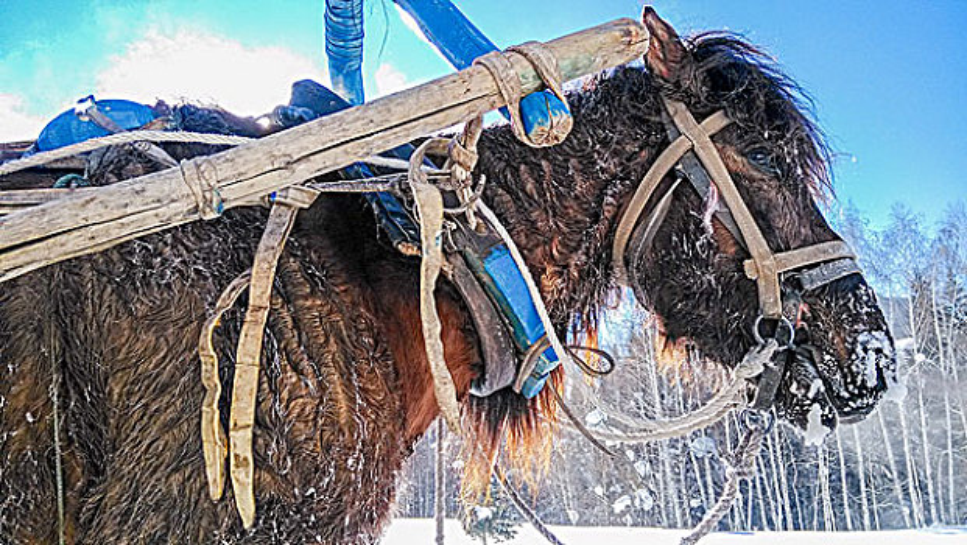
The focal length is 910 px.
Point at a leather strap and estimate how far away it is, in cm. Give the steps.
Position in the image: (254, 351)
Endpoints: (242, 522), (279, 192)
Span in pixels = sqrt((279 - 242)^2 + (522 - 192)^2) = 332 px
Physical span ≈ 46.0 cm
Distance from the camera = focal length * physical span / span in pixels = 910 * 46.0 / 332 = 126.1 cm
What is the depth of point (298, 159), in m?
1.06
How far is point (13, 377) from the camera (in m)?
1.24
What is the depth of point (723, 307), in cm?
170.7
